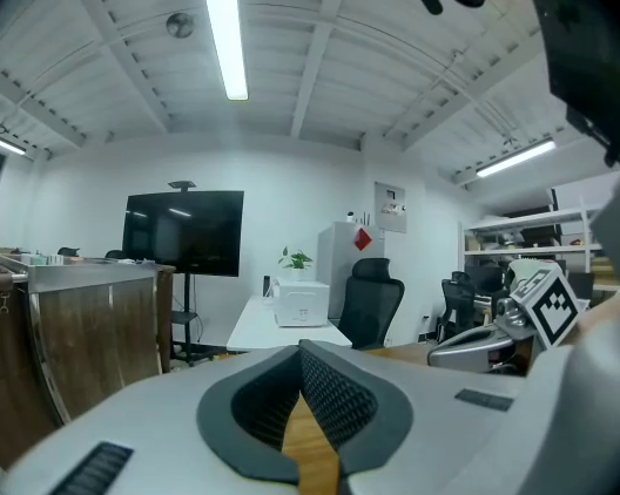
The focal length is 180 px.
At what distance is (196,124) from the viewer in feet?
5.941

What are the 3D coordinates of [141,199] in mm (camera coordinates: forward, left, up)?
(1230, 1551, 470)

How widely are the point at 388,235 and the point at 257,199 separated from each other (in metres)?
1.569

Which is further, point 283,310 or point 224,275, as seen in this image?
point 224,275

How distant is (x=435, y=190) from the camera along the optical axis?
2.574m

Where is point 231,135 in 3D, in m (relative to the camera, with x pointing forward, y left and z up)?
(1.908, 0.951, 1.420)

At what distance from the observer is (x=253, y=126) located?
1977 mm

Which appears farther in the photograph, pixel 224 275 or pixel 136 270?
pixel 224 275

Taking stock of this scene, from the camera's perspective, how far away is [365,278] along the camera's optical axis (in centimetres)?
131.0

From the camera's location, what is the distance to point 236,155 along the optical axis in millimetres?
1905

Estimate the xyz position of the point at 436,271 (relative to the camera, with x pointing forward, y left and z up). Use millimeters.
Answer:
(2446, -1963, -351)

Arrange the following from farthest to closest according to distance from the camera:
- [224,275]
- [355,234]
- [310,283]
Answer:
[355,234] > [224,275] > [310,283]

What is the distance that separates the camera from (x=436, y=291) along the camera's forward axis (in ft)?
7.980

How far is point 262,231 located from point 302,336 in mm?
1320

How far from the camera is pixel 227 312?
68.50 inches

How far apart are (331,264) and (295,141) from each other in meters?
1.656

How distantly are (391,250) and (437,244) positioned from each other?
1121 mm

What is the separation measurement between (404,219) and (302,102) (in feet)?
5.812

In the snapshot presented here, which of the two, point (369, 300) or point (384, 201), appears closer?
point (369, 300)

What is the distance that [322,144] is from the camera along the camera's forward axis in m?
2.164

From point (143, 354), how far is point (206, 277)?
1.134 meters

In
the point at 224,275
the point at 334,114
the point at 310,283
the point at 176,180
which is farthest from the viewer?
the point at 334,114

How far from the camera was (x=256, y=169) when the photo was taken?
1947 millimetres
